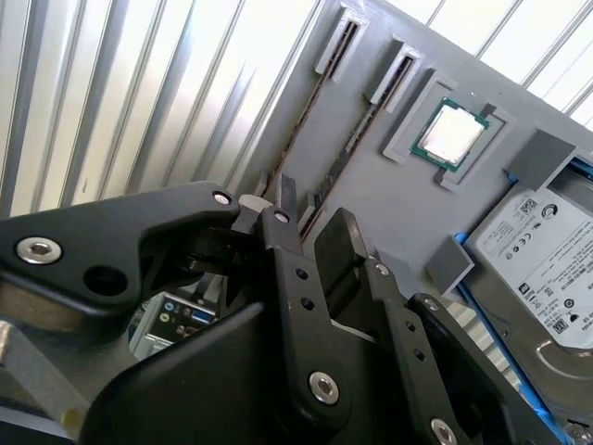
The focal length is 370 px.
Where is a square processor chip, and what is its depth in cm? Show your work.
Pixel: (454, 130)
Endpoints: (434, 162), (467, 111)
Apparent size = sqrt((467 - 434)^2 + (162 - 111)^2) = 61 px
Physical size: about 3.6 cm
Distance from the camera = focal length * physical size / apparent size = 370 * 3.6 / 61 = 21.8 cm
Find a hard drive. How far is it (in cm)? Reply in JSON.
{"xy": [547, 251], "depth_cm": 21.3}
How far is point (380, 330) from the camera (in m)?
0.09
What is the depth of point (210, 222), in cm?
10.1
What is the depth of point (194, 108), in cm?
23.8
